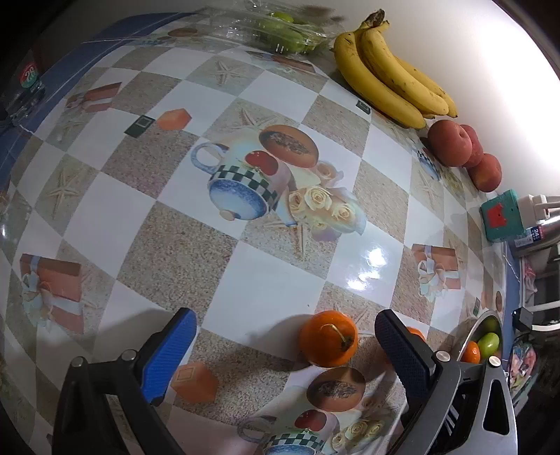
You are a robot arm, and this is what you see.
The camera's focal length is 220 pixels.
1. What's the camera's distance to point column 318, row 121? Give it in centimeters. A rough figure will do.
Approximately 18 centimeters
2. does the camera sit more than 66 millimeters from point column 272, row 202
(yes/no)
Yes
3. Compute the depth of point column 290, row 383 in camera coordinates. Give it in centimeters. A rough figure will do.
Approximately 13 centimeters
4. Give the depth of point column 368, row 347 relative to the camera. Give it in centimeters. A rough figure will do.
Approximately 15 centimeters
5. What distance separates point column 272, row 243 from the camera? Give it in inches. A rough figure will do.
Approximately 6 inches
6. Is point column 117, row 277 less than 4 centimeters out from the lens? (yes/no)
No
